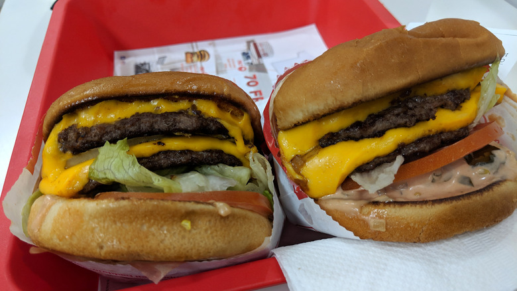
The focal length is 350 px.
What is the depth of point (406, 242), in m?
0.158
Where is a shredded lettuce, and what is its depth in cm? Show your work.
Location: (175, 179)
Edge pixels: (90, 167), (272, 181)
Apparent span = sqrt((272 - 90)^2 + (181 - 167)^2) = 183 px
True span: about 8.0 cm
Depth = focal length * true span / apparent span = 350 * 8.0 / 183 = 15.3 cm
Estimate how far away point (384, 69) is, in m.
0.144
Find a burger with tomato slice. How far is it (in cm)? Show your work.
Location: (153, 171)
Edge pixels: (40, 181), (266, 163)
Apparent span = sqrt((266 - 40)^2 + (181 - 163)^2) = 227 px
True span: about 9.8 cm
Depth = focal length * true span / apparent span = 350 * 9.8 / 227 = 15.1 cm
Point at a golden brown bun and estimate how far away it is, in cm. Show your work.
Location: (143, 229)
Edge pixels: (28, 225), (270, 233)
Apparent span = sqrt((270 - 28)^2 + (233 - 225)^2) = 242 px
True span: about 9.2 cm
Depth = focal length * true span / apparent span = 350 * 9.2 / 242 = 13.3 cm
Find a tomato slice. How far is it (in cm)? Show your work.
Location: (208, 196)
Edge pixels: (95, 196), (270, 204)
Apparent span = sqrt((270 - 95)^2 + (204 - 196)^2) = 175 px
True span: about 7.6 cm
Depth = focal length * true span / apparent span = 350 * 7.6 / 175 = 15.2 cm
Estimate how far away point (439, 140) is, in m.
0.158
